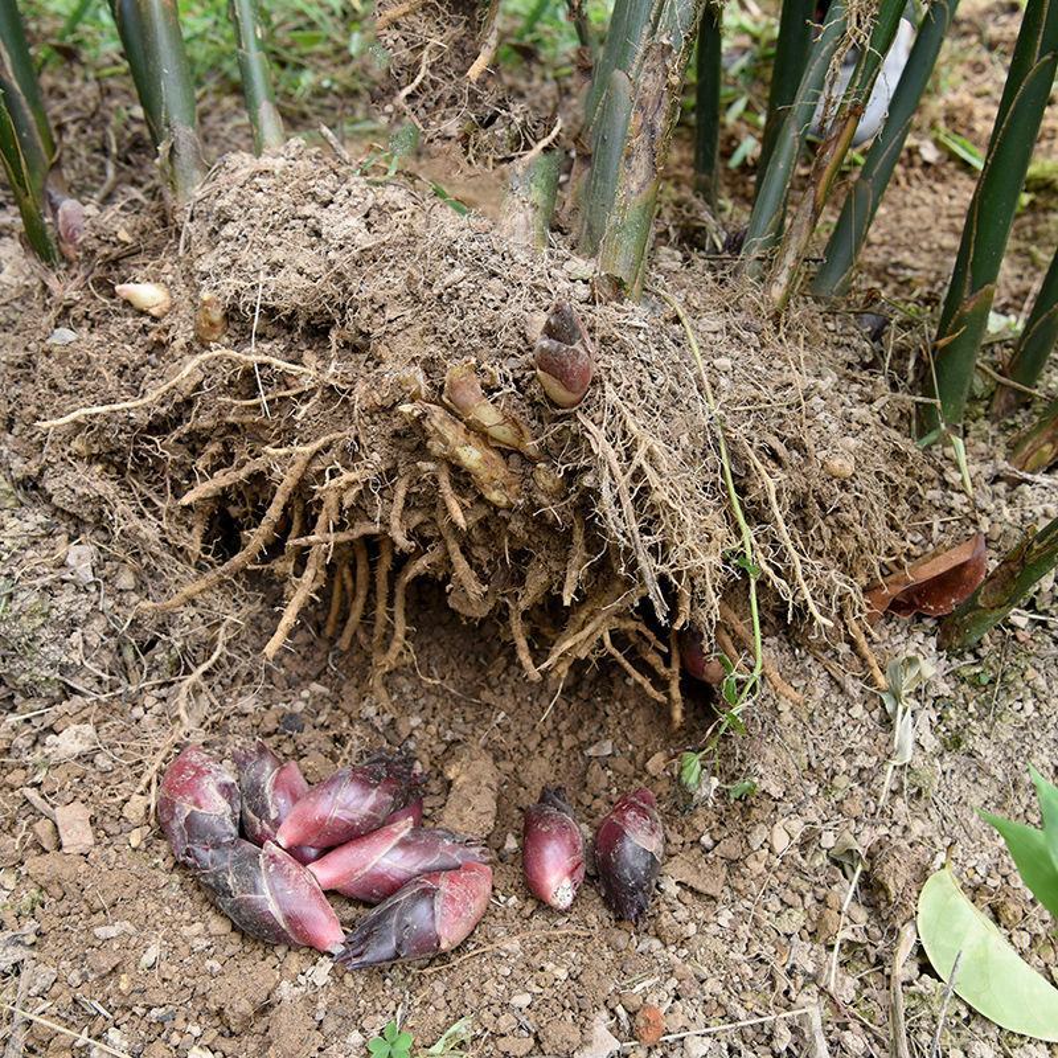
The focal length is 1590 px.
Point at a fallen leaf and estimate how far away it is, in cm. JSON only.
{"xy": [931, 582], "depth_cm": 74.2}
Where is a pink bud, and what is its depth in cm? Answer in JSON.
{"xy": [393, 860], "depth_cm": 68.0}
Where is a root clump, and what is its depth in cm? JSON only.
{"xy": [470, 487], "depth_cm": 69.3}
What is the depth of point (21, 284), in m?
0.785
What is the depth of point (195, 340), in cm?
72.4
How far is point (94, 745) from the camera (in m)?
0.705
